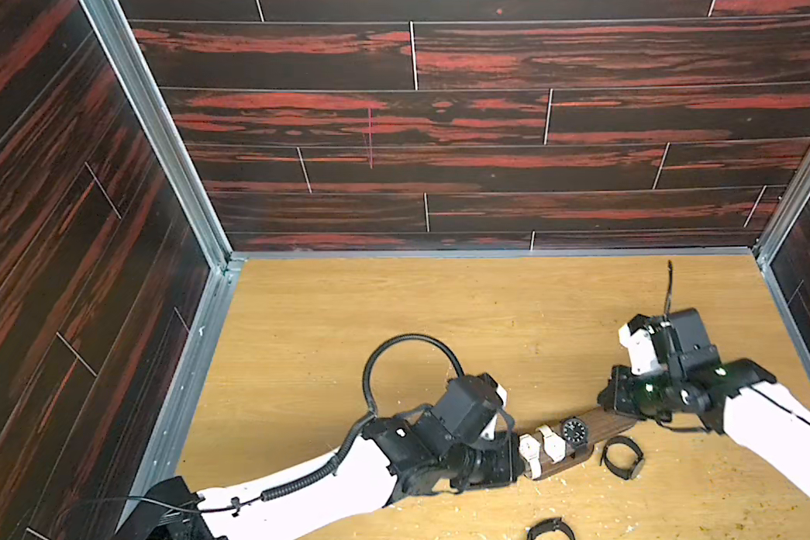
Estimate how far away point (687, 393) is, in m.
0.631
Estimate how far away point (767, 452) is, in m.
0.563
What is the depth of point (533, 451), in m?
0.847
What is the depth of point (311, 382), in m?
1.031
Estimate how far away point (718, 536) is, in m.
0.856
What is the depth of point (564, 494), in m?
0.899
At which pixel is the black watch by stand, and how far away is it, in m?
(604, 458), 0.923 m
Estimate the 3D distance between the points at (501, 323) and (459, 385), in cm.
49.0
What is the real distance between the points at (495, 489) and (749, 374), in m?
0.322
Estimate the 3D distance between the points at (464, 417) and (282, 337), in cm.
59.4
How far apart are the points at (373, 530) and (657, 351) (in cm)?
50.0
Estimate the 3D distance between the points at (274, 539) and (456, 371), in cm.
35.3
